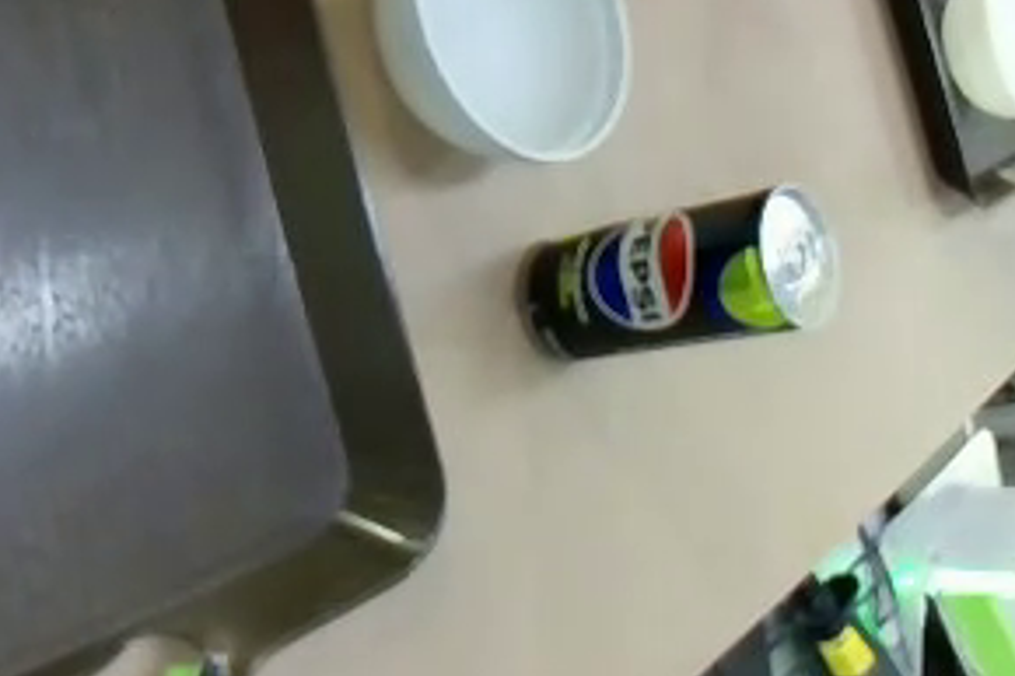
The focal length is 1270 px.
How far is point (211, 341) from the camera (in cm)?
40.7
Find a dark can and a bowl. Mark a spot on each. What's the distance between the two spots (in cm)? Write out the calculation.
Dark can: pixel (743, 264), depth ≈ 43.0 cm
Bowl: pixel (502, 26), depth ≈ 49.4 cm
Difference in the image plane ≈ 12.1 cm
Depth difference = 49.4 − 43.0 = 6.4 cm
Total distance = √(difference in the image plane² + depth difference²) = √(12.1² + 6.4²) = 13.7 cm
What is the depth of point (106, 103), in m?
0.391
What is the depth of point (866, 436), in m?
0.693
